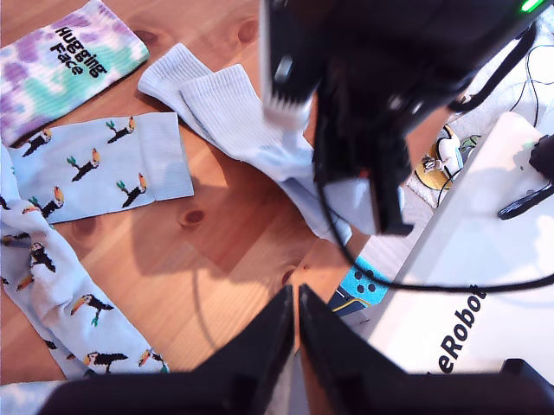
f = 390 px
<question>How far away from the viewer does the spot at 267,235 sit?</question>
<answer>35.3 centimeters</answer>
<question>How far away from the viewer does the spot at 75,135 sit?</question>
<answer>31.5 centimeters</answer>
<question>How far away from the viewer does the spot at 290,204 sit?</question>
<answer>37.1 centimeters</answer>
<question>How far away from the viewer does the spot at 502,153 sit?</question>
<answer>47.5 centimeters</answer>
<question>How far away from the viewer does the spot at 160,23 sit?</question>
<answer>38.3 centimeters</answer>
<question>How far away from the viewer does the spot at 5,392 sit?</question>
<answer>23.9 centimeters</answer>
